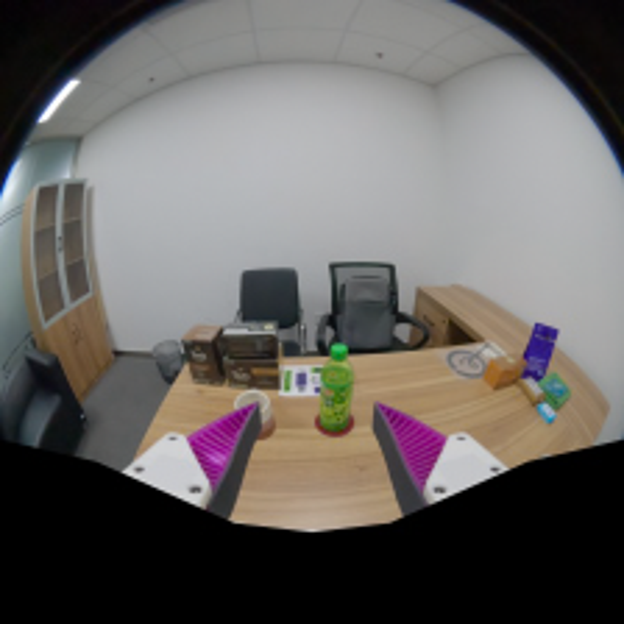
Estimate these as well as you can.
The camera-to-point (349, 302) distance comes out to 1.31 m.
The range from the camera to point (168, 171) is 1.39 m.
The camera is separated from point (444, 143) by 1.42 m.
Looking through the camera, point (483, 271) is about 1.32 m away.
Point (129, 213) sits 1.47 m from the camera.
